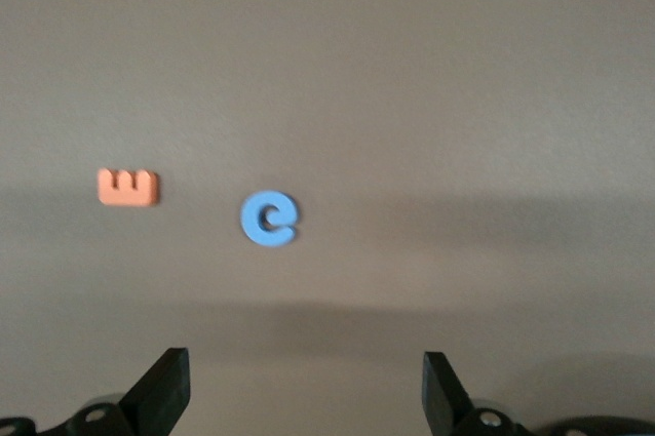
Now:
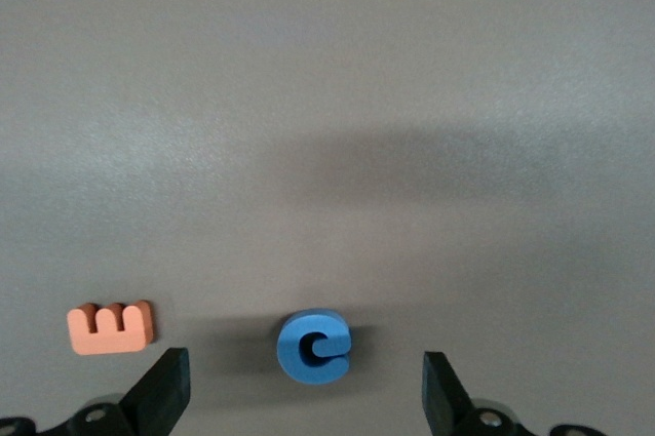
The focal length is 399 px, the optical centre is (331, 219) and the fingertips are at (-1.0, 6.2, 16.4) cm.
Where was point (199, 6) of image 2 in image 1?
out of view
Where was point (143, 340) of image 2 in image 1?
[149, 200]
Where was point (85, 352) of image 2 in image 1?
[108, 202]
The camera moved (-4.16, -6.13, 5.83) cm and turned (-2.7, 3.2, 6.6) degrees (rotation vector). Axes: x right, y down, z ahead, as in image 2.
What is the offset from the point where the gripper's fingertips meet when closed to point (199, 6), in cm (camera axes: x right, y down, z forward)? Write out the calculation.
In image 1: out of view, so can't triangulate
Estimated depth ≈ 15.5 cm
Right of the camera = (x - centre x) · depth / focal length = (199 - 331) · 15.5 / 399 = -5.1 cm
Down from the camera = (y - centre y) · depth / focal length = (6 - 219) · 15.5 / 399 = -8.3 cm
From the fingertips = (right, down, depth) - fingertips = (-5.1, -8.3, 15.5) - (-1.0, 6.2, 16.4) = (-4.1, -14.5, -0.9) cm
Between the fingers? no
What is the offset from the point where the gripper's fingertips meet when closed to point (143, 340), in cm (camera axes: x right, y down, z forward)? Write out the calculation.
In image 1: (149, 200)
Lens distortion: small
With the camera's turn undone = (149, 200) rotated by (2.7, -3.2, -6.6) degrees = (119, 203)
Shift in y = 203 - 340 = -137 px
Pixels from centre = 203 - 219 = -16 px
Depth = (focal length · move down - pixels from centre · move ahead) / shift = (399 · (-6.13) - (-16) · 5.83) / (-137) = (-2445.87 - (-93.28)) / (-137) = -2352.59 / (-137) = 17.2 cm
Right of the camera = (x - centre x) · depth / focal length = (143 - 331) · 17.2 / 399 = -8.1 cm
Down from the camera = (y - centre y) · depth / focal length = (340 - 219) · 17.2 / 399 = 5.2 cm
From the fingertips = (right, down, depth) - fingertips = (-8.1, 5.2, 17.2) - (-1.0, 6.2, 16.4) = (-7.1, -1.0, 0.8) cm
Between the fingers? no
